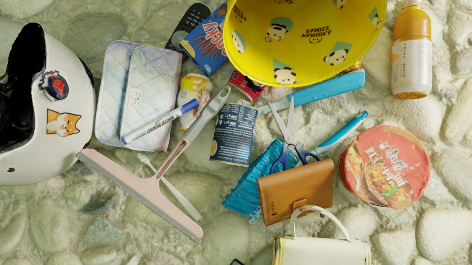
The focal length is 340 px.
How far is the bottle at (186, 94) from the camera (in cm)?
64.4
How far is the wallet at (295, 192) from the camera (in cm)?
58.4
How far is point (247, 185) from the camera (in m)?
0.60
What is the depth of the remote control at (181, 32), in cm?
68.1
